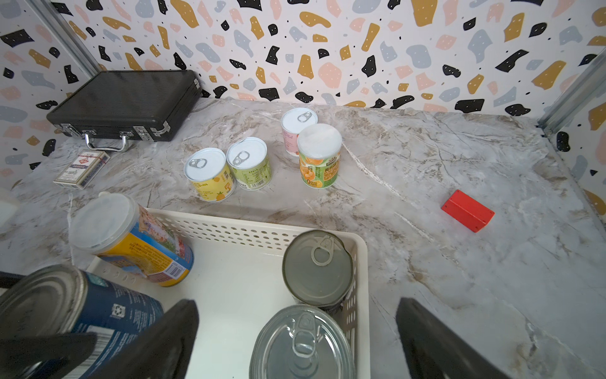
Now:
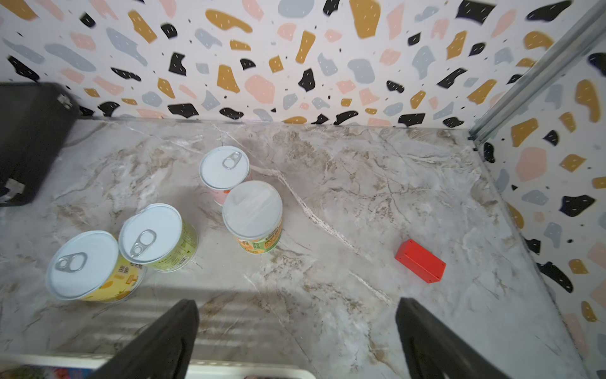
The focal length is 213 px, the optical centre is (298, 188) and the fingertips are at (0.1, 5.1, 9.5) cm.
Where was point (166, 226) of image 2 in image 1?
[256, 151]
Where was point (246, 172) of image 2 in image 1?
[314, 124]
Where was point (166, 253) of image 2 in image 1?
[254, 165]
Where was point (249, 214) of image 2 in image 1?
[316, 142]
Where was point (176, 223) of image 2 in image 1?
[262, 150]
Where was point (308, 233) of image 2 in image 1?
[359, 180]
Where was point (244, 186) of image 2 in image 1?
[313, 126]
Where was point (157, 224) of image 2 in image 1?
[250, 149]
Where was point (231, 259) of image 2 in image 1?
[295, 189]
